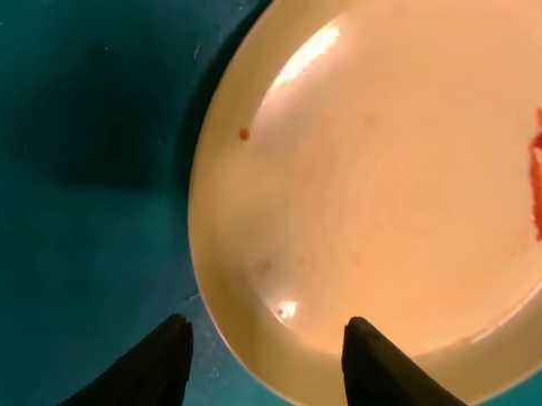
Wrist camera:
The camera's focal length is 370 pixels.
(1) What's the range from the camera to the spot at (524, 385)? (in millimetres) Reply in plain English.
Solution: In this image, the depth of the spot at (524, 385) is roughly 198 mm.
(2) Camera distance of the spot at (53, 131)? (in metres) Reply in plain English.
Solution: The z-distance from the camera to the spot at (53, 131) is 0.115 m.
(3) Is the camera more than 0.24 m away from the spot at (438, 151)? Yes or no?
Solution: No.
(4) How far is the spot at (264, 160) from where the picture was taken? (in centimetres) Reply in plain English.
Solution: The z-distance from the camera to the spot at (264, 160) is 12.5 cm.
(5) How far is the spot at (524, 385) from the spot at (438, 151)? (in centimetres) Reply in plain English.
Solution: The estimated distance from the spot at (438, 151) to the spot at (524, 385) is 15.2 cm.
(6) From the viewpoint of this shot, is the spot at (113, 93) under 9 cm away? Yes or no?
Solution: No.
